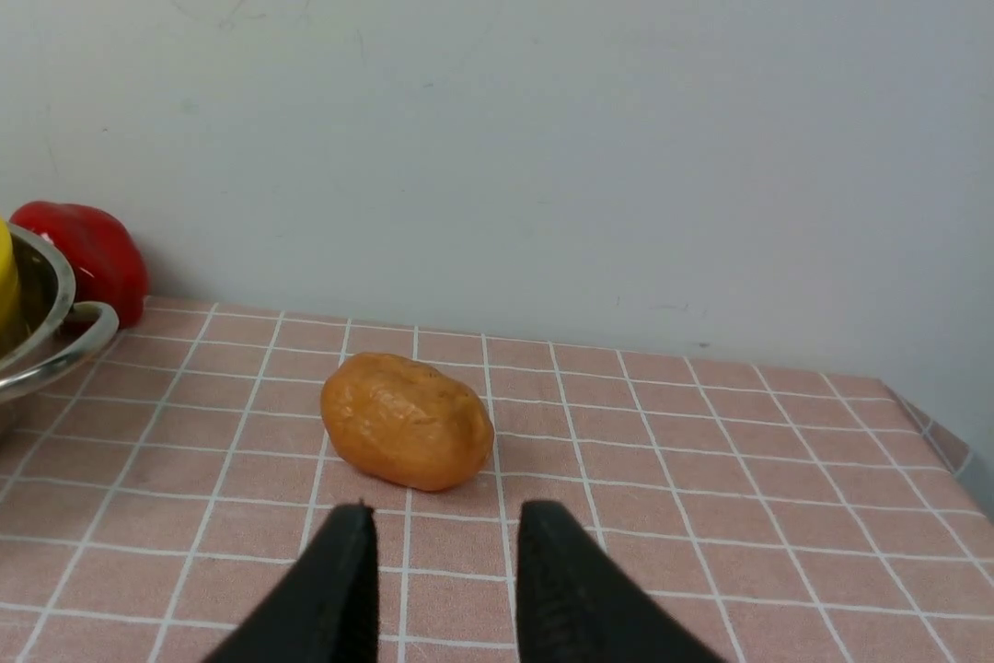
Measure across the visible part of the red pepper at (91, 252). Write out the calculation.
Physical span ≈ 9.1 cm
Edges: (48, 201), (143, 312)
Span in the image = √((143 - 48)² + (312 - 201)²) = 146 px
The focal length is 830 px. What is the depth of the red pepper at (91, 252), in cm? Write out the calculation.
Depth = focal length × physical span / span in the image = 830 × 9.1 / 146 = 51.7 cm
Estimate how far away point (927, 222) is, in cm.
55.2
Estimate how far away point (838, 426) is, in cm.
52.5
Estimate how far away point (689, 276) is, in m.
0.582
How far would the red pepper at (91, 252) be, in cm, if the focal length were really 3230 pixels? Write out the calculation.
Depth = focal length × physical span / span in the image = 3230 × 9.1 / 146 = 201.3 cm
